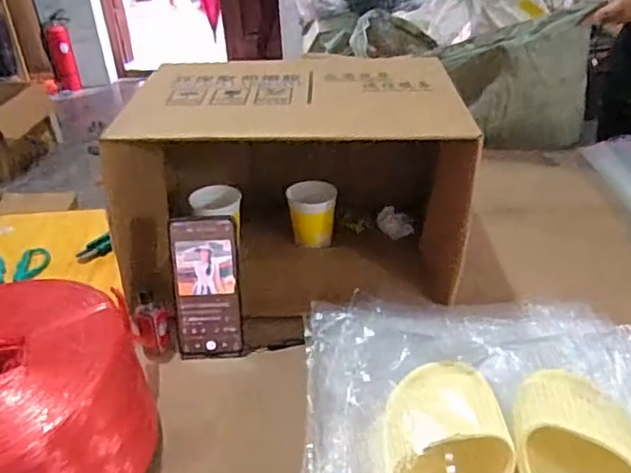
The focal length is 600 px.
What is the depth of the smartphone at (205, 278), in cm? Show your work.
Edge pixels: (201, 216), (210, 356)
True size parallel to the image plane ≈ 16.1 cm
Apparent size = sqrt((210 - 201)^2 + (356 - 216)^2) = 140 px
Distance = focal length * true size / apparent size = 600 * 16.1 / 140 = 69.0 cm
